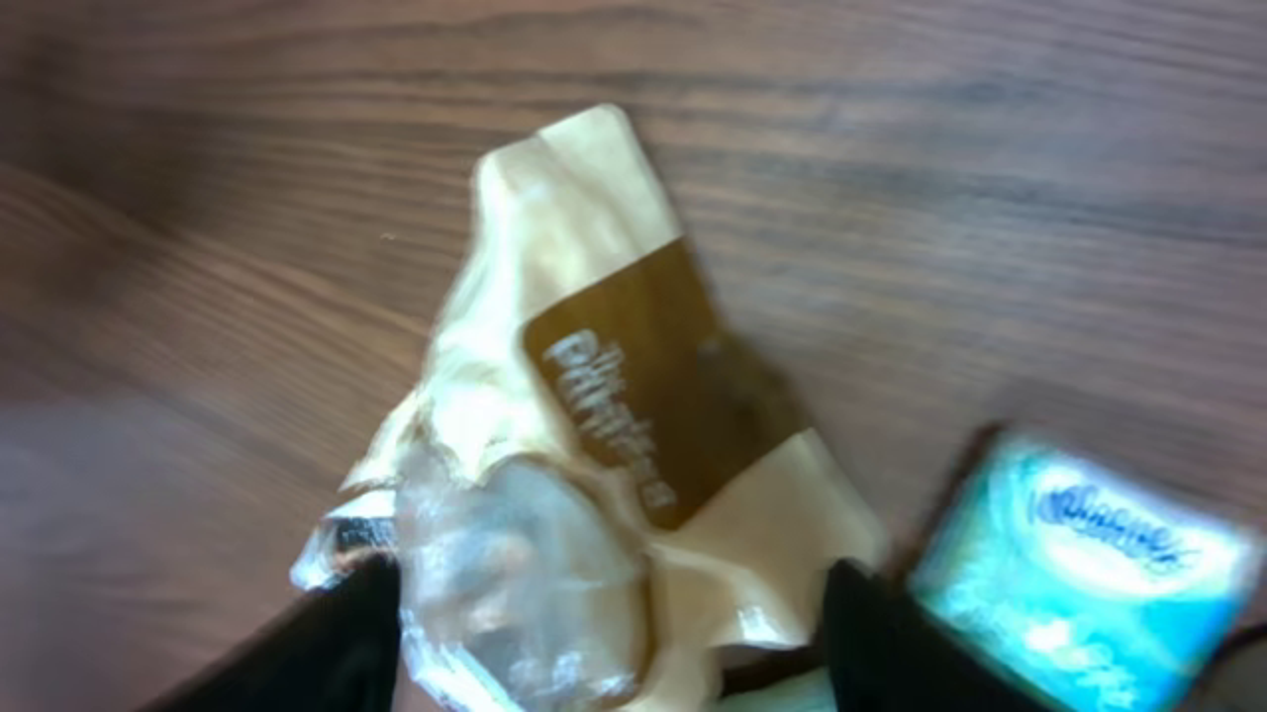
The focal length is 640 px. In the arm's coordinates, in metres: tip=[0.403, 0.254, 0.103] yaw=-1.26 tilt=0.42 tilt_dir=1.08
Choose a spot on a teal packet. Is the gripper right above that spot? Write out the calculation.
Teal packet: pixel (1083, 580)
Going straight down, the gripper lands at: (722, 442)
Error right in the image ≈ 0.086 m
Error up in the image ≈ -0.026 m
Image right, in the arm's axes = (cos(yaw), sin(yaw)) = (cos(-1.26), sin(-1.26)) = (0.306, -0.952)
Image up, in the arm's axes = (-sin(yaw), cos(yaw)) = (0.952, 0.306)
Move = error right × image right + error up × image up = 0.086 × (0.306, -0.952) + (-0.026) × (0.952, 0.306) = (0.002, -0.090) m
New position = tip + move = (0.403, 0.254) + (0.002, -0.090) = (0.405, 0.164) m
Distance to move = √(0.002² + (-0.090)²) = 0.090 m
Lined up (within 0.02 m)? 0.090 ≥ 0.02, so no
